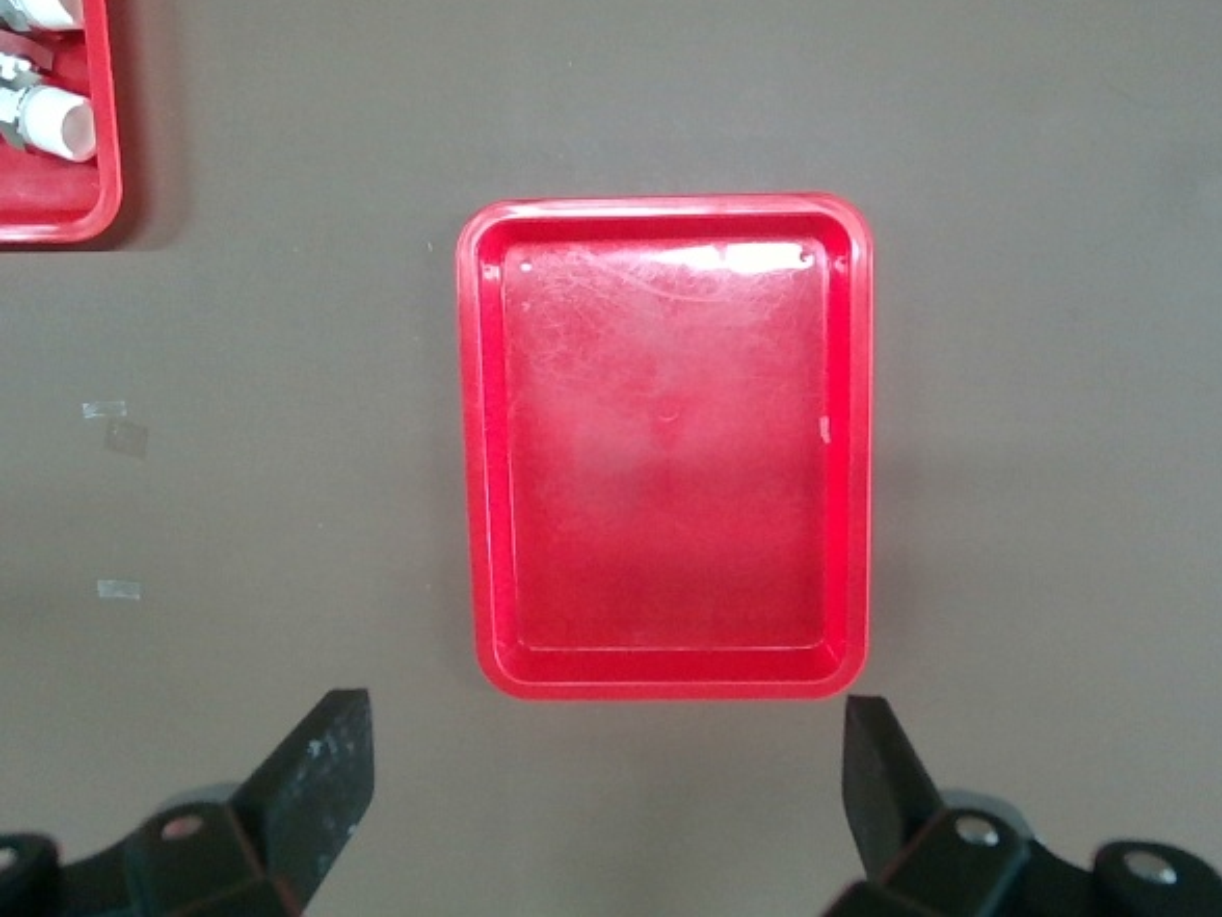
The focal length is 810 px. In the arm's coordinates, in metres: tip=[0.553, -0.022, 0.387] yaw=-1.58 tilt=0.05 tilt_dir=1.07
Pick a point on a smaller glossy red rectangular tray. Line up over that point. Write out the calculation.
Smaller glossy red rectangular tray: pixel (668, 350)
Going straight down, the gripper lands at: (673, 454)
Offset right in the picture ≈ -0.003 m
Offset up in the picture ≈ 0.071 m
Picture right, in the arm's axes = (cos(yaw), sin(yaw)) = (cos(-1.58), sin(-1.58)) = (-0.009, -1.000)
Picture up, in the arm's axes = (-sin(yaw), cos(yaw)) = (1.000, -0.009)
Move = offset right × picture right + offset up × picture up = -0.003 × (-0.009, -1.000) + 0.071 × (1.000, -0.009) = (0.071, 0.002) m
Goal = tip + move = (0.553, -0.022) + (0.071, 0.002) = (0.624, -0.020) m
Length of the move = √(0.071² + 0.002²) = 0.071 m
Lined up already (within 0.02 m)? 0.071 ≥ 0.02, so no
